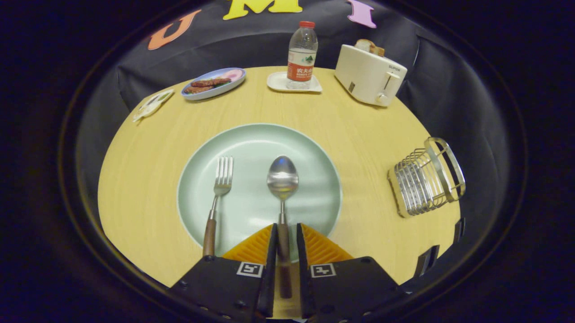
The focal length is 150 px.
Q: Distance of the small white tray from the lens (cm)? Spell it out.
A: Thirty-four centimetres
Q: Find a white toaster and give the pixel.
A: [369, 75]
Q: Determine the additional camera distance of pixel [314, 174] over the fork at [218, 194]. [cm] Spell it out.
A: Three centimetres
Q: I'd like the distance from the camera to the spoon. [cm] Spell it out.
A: Eighteen centimetres
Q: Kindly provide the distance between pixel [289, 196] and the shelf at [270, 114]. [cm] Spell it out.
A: Not found
